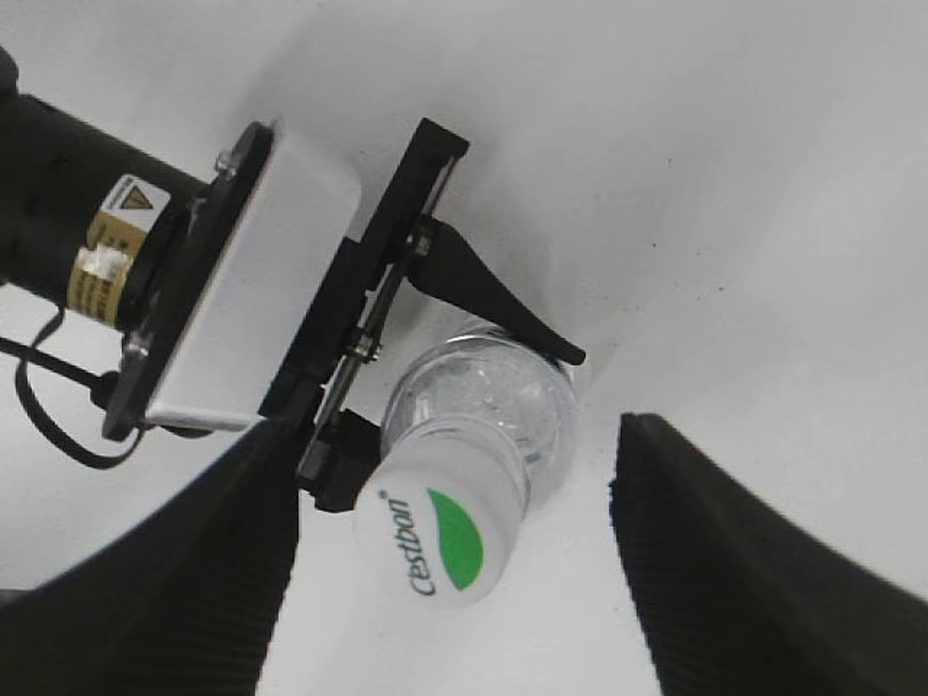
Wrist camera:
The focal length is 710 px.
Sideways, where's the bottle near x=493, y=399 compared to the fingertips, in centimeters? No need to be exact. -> 1 centimeter to the right to line up with the bottle near x=493, y=399.
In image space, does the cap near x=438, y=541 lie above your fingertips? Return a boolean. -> False.
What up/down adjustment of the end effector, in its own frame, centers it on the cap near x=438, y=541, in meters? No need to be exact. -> In gripper coordinates, the vertical correction needed to align with the cap near x=438, y=541 is 0.02 meters down.
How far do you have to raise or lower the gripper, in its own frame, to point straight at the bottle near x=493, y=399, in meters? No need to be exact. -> In the end effector's frame, the vertical correction needed to align with the bottle near x=493, y=399 is 0.03 meters down.
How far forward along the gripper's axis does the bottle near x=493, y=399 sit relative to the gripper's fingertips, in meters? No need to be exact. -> Roughly 0.07 meters ahead of the tips.
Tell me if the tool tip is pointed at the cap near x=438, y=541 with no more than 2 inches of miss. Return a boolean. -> true
